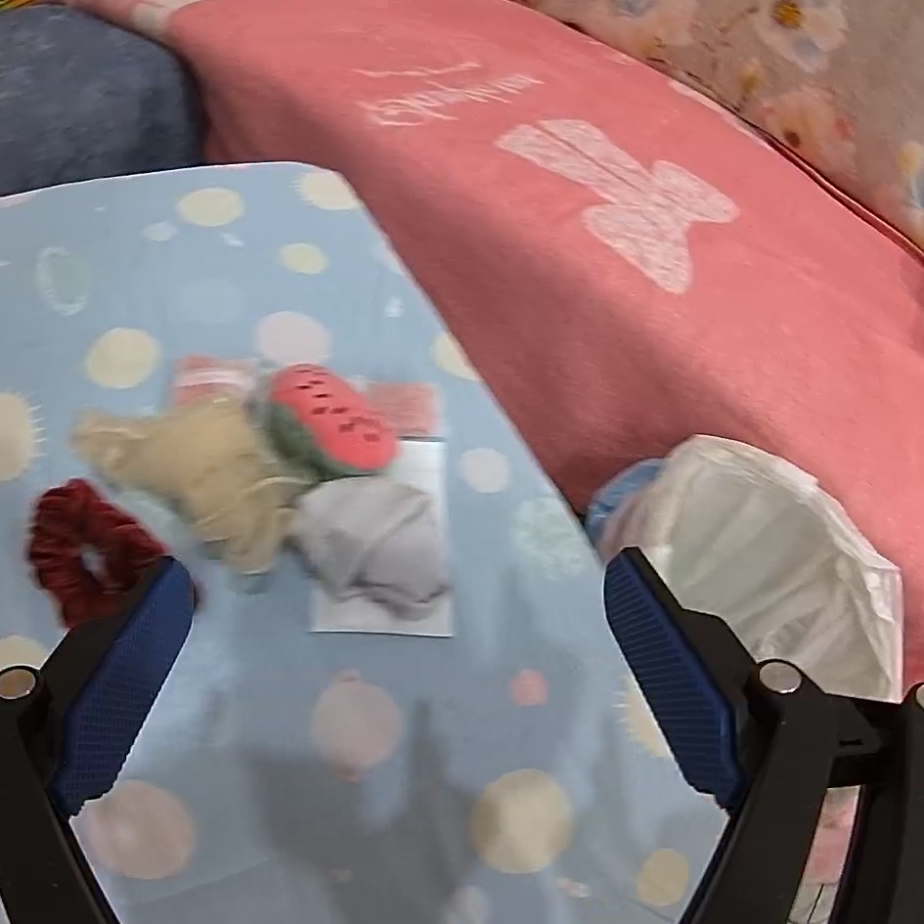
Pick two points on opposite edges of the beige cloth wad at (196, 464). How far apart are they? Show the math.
Real size ~ 6.1 cm
Edges: (168, 505), (242, 399)
Size in the image = sqrt((242 - 168)**2 + (505 - 399)**2) = 129 px
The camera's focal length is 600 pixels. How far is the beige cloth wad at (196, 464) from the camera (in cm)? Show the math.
Distance = focal length * real size / size in the image = 600 * 6.1 / 129 = 28.4 cm
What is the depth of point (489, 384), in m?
0.54
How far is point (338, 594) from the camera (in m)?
0.28
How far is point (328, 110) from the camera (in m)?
0.52
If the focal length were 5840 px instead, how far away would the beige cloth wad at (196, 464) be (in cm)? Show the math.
Distance = focal length * real size / size in the image = 5840 * 6.1 / 129 = 276.2 cm
